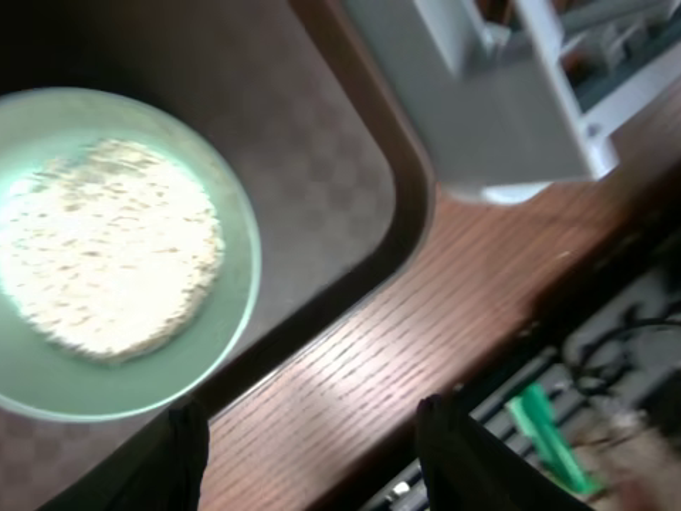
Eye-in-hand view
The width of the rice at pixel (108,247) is 8.8 centimeters.
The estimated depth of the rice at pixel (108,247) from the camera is 19.7 centimeters.
